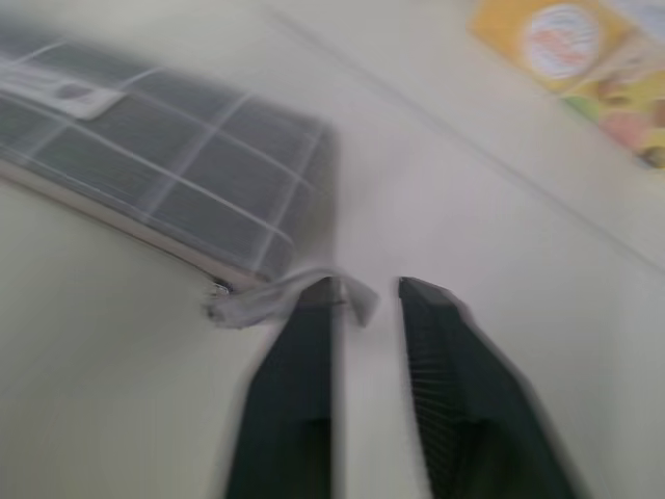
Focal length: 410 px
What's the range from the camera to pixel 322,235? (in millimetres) 193 millimetres
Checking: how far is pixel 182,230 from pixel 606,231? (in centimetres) 24.4 centimetres
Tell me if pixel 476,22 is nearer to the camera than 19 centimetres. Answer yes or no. no
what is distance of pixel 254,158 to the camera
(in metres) 0.170 metres
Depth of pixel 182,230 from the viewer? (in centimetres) 14.2 centimetres
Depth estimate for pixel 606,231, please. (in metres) 0.247 metres
